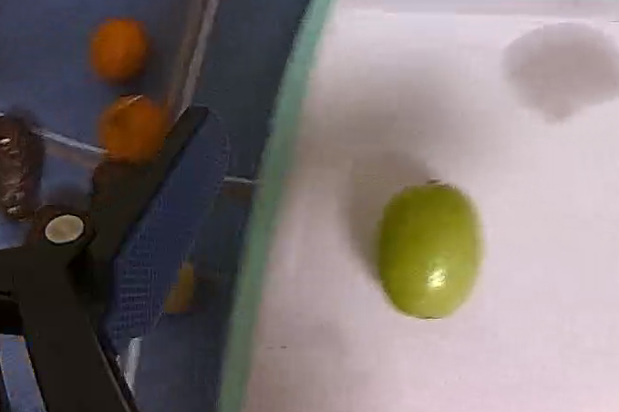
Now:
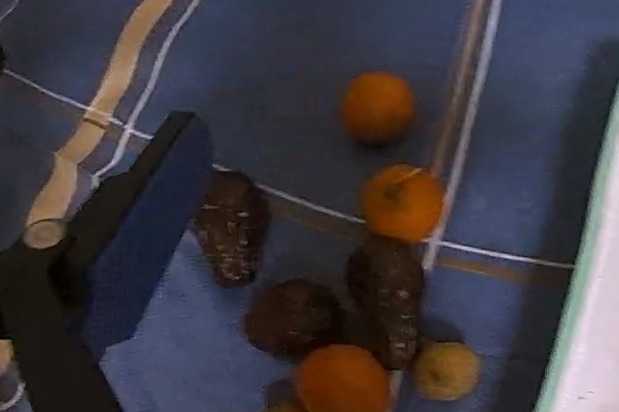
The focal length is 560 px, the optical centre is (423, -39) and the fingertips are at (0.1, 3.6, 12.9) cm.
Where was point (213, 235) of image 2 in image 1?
out of view
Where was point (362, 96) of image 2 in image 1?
[105, 39]
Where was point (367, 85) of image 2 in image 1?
[109, 29]
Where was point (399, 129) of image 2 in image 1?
[135, 66]
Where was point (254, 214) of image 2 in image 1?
[27, 153]
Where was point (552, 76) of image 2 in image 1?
[274, 11]
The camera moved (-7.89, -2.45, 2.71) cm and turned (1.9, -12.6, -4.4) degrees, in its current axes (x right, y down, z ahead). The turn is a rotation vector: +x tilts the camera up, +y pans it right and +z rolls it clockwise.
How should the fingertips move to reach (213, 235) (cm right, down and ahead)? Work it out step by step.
Same point in image 1: out of view, so can't triangulate
Depth ≈ 21.5 cm
Right of the camera ≈ -9.3 cm
Down from the camera ≈ 12.2 cm
From the fingertips = (right, down, depth) − fingertips = (-9.3, 12.2, 21.5) − (0.1, 3.6, 12.9) = (-9.4, 8.6, 8.6) cm
If I closed now, would that point be between the fingertips? no
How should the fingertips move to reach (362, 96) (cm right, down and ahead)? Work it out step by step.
Same point in image 1: (105, 39)
Lens distortion: too large to triangulate
Depth ≈ 24.9 cm
Right of the camera = (x − centre x) × depth ÷ focal length = (362 − 423) × 24.9 ÷ 560 = -2.7 cm
Down from the camera = (y − centre y) × depth ÷ focal length = (96 − (-39)) × 24.9 ÷ 560 = 6.0 cm
From the fingertips = (right, down, depth) − fingertips = (-2.7, 6.0, 24.9) − (0.1, 3.6, 12.9) = (-2.8, 2.4, 12.0) cm
If I closed now, would that point be between the fingertips? no
